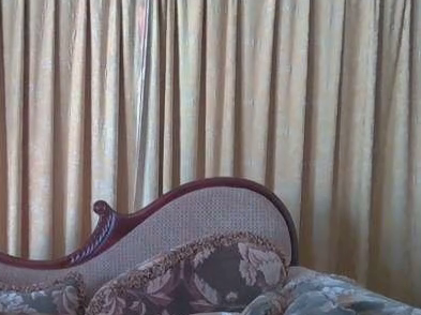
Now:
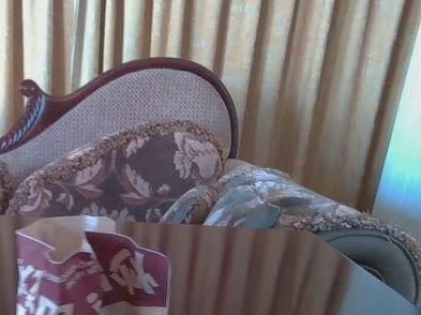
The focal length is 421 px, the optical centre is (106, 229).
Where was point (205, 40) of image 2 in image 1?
[255, 159]
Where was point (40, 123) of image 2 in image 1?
[110, 238]
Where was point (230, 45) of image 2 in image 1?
[279, 162]
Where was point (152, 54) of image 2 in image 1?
[207, 173]
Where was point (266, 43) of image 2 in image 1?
[313, 159]
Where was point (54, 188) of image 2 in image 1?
[127, 296]
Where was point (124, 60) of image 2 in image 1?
[183, 181]
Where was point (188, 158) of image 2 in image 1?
[252, 266]
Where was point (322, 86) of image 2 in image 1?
[375, 194]
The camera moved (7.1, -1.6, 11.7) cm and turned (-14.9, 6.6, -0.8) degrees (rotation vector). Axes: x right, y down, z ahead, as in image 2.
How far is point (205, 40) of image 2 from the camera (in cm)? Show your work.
Same point in image 1: (255, 159)
Lens distortion: small
Corrected for the turn = (255, 159) rotated by (14.9, -6.6, 0.8) degrees = (213, 45)
Disparity in x = 213 - 205 = 8 px, too small to triangulate
Depth ~ 202.5 cm
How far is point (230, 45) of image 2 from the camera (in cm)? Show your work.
Same point in image 1: (279, 162)
Lens distortion: small
Corrected for the turn = (279, 162) rotated by (14.9, -6.6, 0.8) degrees = (237, 50)
Disparity in x = 237 - 230 = 7 px, too small to triangulate
Depth ~ 204.1 cm
